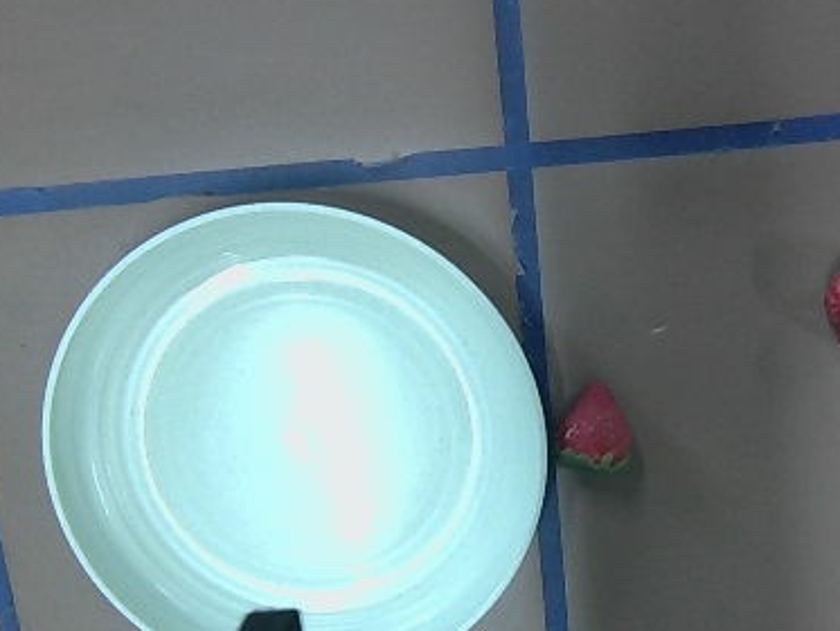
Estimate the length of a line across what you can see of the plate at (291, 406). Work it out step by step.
True size ≈ 19.7 cm
Edges: (45, 395), (543, 487)
Apparent size = √((543 − 45)² + (487 − 395)²) = 506 px
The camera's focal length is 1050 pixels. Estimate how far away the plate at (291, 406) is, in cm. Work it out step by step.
Distance from the camera = focal length × true size / apparent size = 1050 × 19.7 / 506 = 40.9 cm
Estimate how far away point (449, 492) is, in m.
0.434
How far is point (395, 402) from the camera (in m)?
0.426
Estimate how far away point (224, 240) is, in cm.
40.0
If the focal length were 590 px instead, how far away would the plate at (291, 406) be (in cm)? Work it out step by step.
Distance from the camera = focal length × true size / apparent size = 590 × 19.7 / 506 = 23.0 cm
